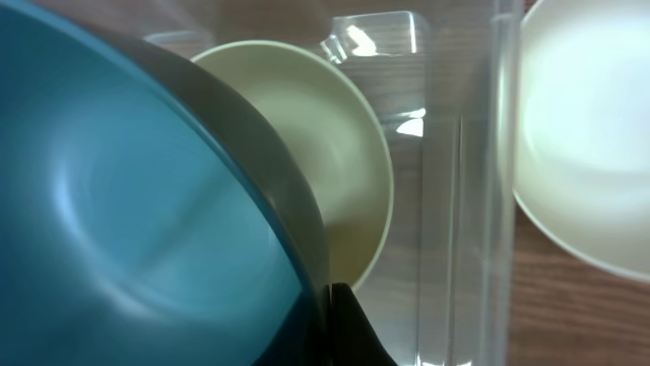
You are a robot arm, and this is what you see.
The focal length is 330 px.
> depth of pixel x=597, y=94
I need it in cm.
22.1
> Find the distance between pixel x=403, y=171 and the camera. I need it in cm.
25.5
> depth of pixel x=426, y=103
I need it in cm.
24.8
